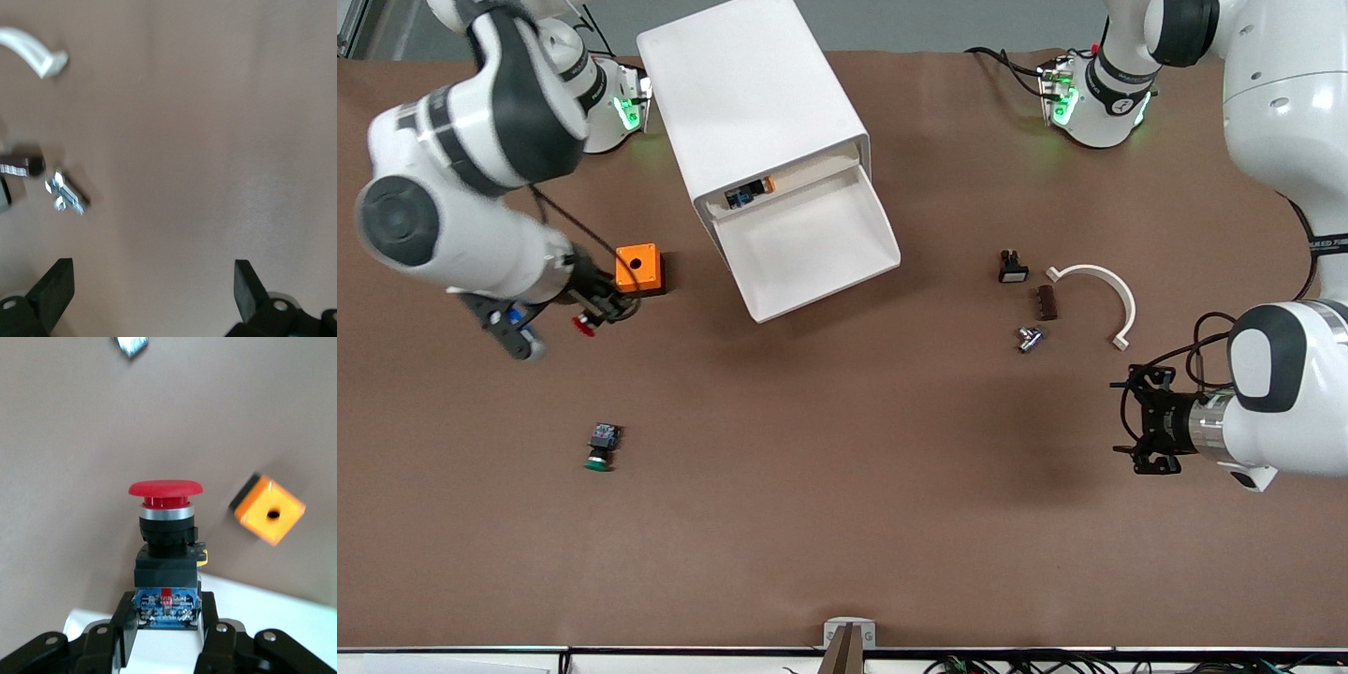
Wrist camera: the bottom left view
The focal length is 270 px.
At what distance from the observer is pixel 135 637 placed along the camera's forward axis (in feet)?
0.492

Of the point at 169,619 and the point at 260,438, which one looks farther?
the point at 260,438

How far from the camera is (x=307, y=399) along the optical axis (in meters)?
0.404

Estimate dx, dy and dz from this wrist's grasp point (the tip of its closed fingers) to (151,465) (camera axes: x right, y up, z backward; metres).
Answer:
(-0.025, 0.123, -0.261)

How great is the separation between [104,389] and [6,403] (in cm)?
13.3

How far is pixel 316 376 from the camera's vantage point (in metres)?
0.393

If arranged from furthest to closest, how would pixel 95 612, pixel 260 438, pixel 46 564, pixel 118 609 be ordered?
pixel 95 612
pixel 46 564
pixel 260 438
pixel 118 609

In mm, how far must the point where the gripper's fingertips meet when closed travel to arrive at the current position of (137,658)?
188

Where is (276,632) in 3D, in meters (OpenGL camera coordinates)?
(0.043, -0.051, -0.105)

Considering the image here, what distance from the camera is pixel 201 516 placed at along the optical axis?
46.1 centimetres

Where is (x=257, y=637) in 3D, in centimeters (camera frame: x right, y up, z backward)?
(3.6, -5.3, -10.5)

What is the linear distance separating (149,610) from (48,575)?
1.280ft

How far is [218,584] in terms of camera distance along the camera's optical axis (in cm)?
48.6

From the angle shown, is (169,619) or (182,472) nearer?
(169,619)

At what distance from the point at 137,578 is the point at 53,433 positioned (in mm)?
325

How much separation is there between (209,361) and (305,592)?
1.555 feet

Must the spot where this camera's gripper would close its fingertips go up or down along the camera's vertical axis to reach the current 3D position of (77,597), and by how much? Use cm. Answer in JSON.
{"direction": "down", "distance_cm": 10.5}

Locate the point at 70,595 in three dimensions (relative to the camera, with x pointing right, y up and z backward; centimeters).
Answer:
(-17.5, -16.2, -49.7)

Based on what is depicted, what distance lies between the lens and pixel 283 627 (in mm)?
430

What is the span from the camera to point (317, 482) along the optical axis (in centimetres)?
45.5

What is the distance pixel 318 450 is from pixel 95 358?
36.7cm

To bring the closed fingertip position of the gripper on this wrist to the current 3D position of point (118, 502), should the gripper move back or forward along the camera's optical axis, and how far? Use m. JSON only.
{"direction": "forward", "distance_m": 0.278}

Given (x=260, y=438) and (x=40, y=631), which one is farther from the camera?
(x=40, y=631)

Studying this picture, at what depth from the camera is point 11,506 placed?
1.413ft

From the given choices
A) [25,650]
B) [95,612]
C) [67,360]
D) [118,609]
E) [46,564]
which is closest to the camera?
[25,650]

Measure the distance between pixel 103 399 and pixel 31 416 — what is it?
101mm

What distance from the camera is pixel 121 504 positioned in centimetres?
44.4
